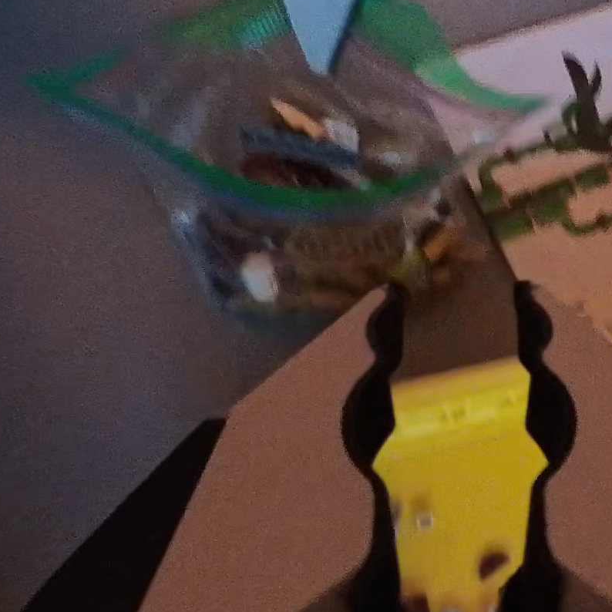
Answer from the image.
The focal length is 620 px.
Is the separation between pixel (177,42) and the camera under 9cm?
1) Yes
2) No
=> 2
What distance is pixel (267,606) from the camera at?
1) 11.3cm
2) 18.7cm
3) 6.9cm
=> 3
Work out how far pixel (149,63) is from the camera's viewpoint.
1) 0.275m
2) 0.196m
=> 2
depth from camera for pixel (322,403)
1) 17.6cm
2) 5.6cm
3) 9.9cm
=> 3
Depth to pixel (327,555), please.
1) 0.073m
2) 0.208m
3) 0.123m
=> 1
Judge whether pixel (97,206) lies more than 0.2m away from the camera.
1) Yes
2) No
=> 1
